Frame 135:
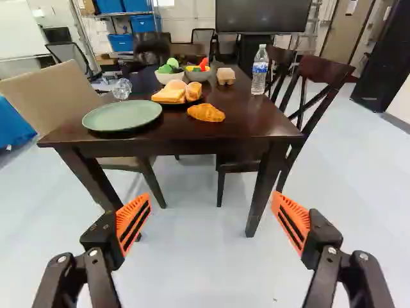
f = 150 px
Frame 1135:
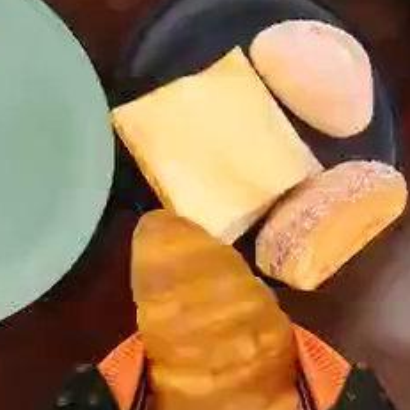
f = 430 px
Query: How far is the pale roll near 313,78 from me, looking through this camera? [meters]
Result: 0.322 meters.
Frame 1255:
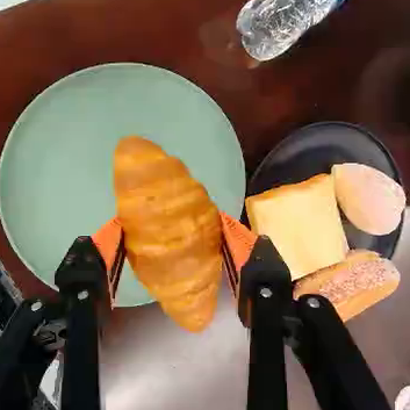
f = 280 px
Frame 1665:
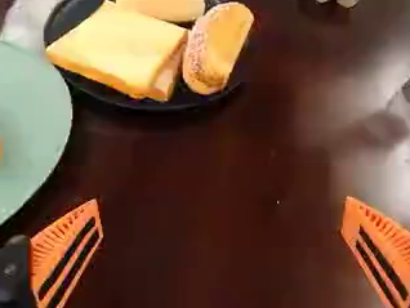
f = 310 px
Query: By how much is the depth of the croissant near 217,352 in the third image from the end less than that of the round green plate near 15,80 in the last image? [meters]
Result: 0.156 meters.
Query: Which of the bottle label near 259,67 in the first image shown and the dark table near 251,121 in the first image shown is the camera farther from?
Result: The bottle label.
